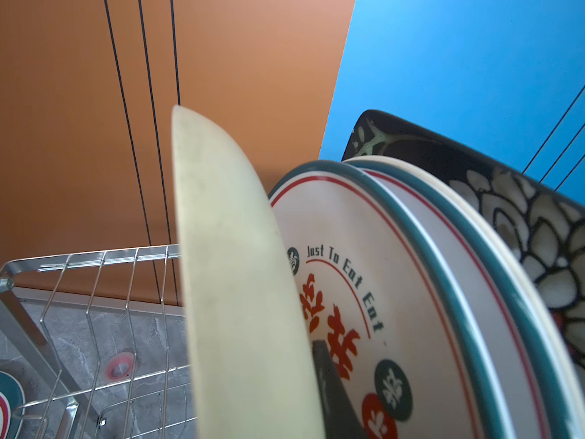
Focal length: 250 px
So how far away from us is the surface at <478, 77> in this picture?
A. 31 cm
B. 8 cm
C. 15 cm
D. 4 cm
A
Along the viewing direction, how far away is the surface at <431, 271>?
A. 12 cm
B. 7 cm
B
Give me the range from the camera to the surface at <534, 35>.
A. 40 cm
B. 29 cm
B
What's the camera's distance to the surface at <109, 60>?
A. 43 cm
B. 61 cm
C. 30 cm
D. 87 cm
C
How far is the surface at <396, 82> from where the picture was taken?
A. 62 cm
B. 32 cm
B
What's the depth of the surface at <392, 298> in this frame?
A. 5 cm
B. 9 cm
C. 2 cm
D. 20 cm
B
